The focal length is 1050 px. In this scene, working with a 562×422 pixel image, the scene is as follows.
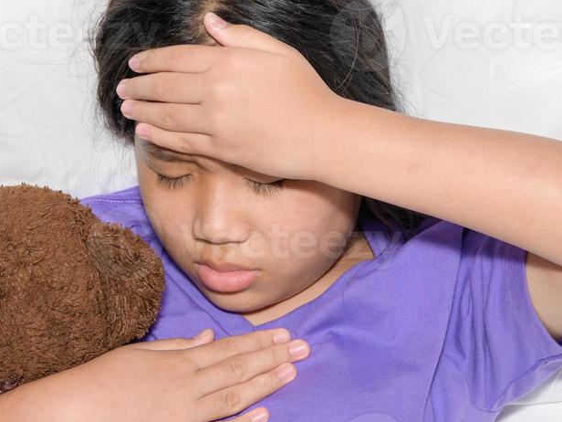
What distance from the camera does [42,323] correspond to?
0.85 meters

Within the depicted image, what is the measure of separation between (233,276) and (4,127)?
1.14 feet

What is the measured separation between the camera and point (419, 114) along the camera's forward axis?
1.07m

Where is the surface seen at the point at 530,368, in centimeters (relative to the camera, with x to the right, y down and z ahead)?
(22, 14, 91)

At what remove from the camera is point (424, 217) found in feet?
3.48

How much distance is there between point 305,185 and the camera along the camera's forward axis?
919mm

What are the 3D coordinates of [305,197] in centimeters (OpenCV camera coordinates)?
(2, -1, 92)

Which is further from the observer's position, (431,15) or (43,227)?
(431,15)

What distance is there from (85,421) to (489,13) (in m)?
0.54

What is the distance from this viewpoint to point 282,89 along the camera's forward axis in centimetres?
88

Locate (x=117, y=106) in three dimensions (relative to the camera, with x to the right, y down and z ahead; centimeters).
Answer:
(-16, -10, 106)

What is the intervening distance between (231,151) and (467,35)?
0.31 m

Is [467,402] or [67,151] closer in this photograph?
[467,402]

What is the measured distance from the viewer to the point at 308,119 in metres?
0.87

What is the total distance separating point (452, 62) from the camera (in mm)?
1048

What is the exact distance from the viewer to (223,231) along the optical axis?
0.88 meters

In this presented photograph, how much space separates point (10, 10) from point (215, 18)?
0.29 meters

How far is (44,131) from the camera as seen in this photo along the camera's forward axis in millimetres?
1136

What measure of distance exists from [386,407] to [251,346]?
135 millimetres

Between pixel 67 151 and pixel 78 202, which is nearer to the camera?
pixel 78 202

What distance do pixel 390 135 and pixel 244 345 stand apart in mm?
239
